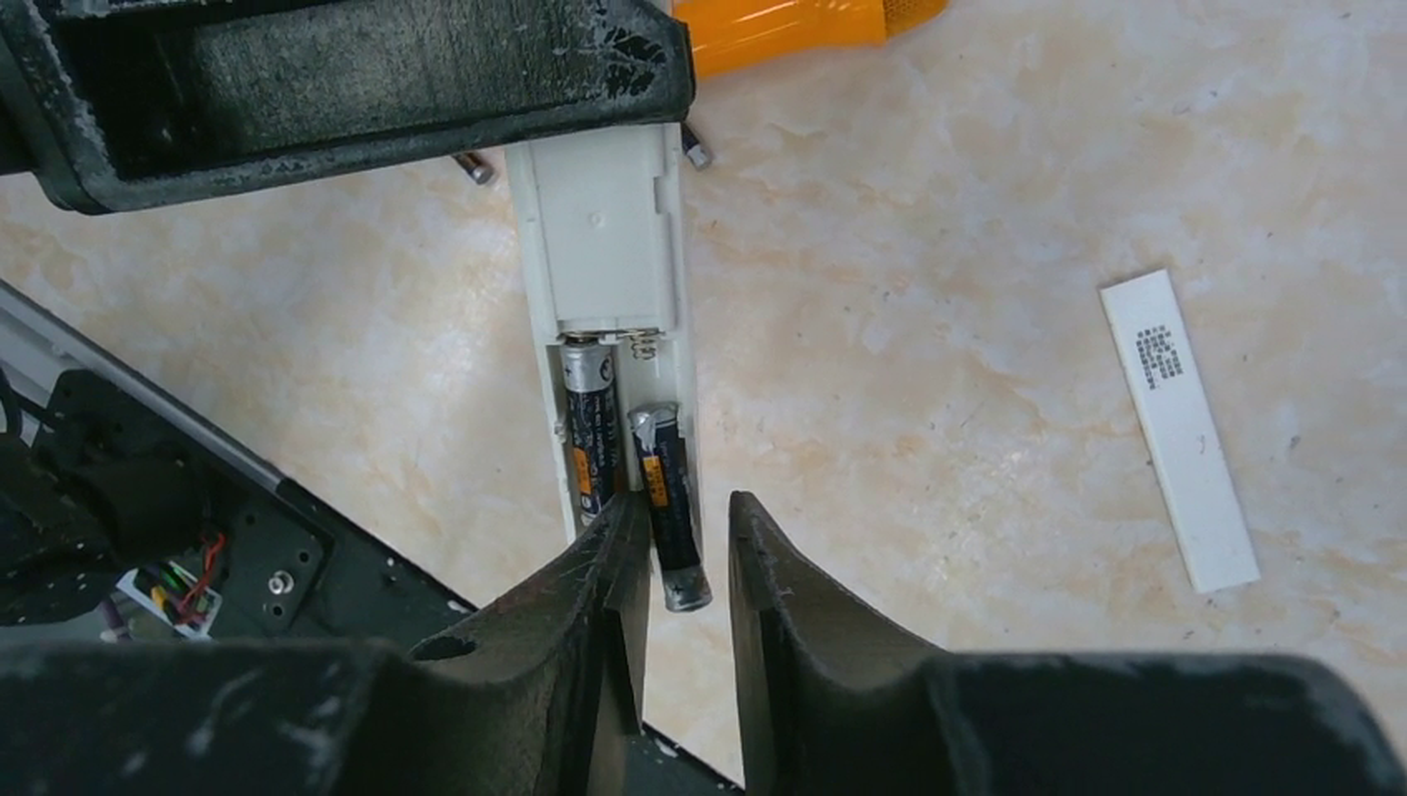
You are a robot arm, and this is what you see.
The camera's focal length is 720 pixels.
Please tell me the depth of the thin white strip located at (1140, 302) as seen from the camera. (Unit: mm) Roughly is fine. -> 320
How big is the thin white strip located at (1140, 302) along its longest side? (Unit: mm) Roughly is fine. -> 150
In this image, is the thin white strip located at (1140, 302) narrower than 10 mm? -> No
